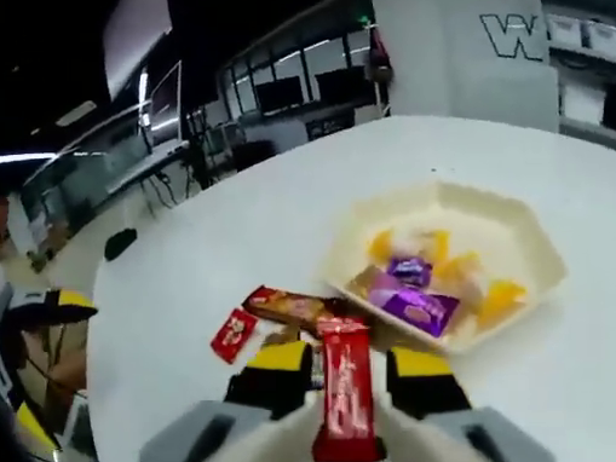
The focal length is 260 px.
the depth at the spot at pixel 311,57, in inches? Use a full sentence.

The z-distance from the camera to the spot at pixel 311,57 is 128.5 in.

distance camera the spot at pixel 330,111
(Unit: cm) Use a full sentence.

From the viewpoint of this photo, the spot at pixel 330,111 is 209.2 cm away.

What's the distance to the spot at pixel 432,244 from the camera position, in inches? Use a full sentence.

In this image, the depth of the spot at pixel 432,244 is roughly 7.7 in.

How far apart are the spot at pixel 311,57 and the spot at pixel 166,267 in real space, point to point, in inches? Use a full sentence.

The vector from the spot at pixel 311,57 to the spot at pixel 166,267 has a length of 157.8 in.

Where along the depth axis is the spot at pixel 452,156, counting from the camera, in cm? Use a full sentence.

The spot at pixel 452,156 has a depth from the camera of 43.5 cm.

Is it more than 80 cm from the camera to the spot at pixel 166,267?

no

